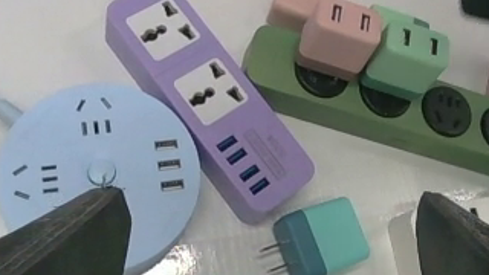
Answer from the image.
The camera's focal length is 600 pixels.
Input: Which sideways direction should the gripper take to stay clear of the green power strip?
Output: left
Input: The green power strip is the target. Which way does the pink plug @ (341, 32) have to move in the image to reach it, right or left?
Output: right
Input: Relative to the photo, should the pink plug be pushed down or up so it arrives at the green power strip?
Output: down
